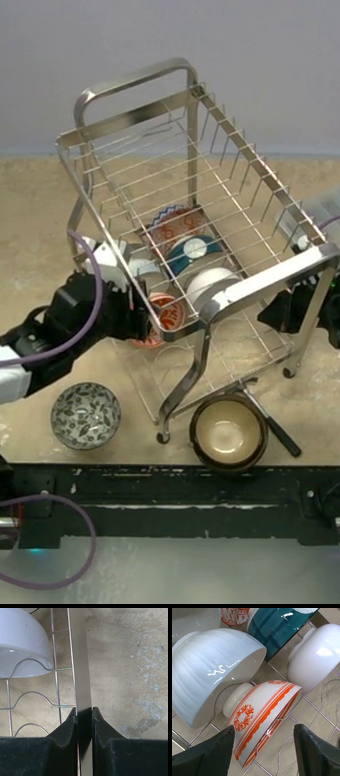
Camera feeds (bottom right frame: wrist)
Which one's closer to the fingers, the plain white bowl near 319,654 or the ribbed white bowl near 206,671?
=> the ribbed white bowl
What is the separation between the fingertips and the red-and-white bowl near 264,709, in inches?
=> 0.6 inches
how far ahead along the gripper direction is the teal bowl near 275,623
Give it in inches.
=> 4.0 inches
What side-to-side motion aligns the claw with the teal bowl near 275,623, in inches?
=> 0.3 inches right
